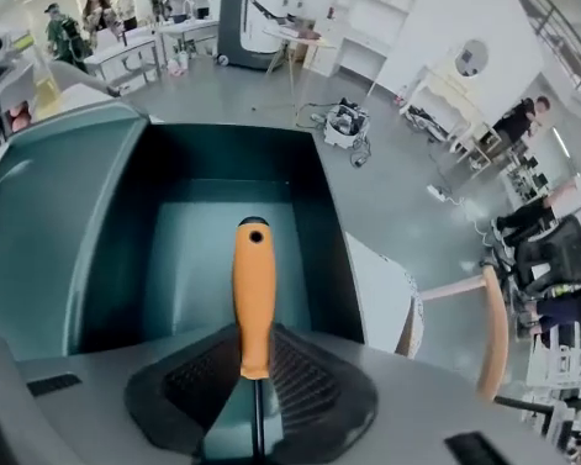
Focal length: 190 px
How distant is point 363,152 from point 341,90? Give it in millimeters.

Roughly 1156 mm.

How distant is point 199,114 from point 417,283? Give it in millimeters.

Roughly 2033 mm.

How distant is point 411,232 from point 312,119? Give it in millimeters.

Roughly 1219 mm.

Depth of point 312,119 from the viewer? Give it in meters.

It's about 1.518 m away.

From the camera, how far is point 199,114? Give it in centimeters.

The camera is 124.8 cm from point 199,114.

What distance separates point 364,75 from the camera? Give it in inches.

The depth is 90.3 in.

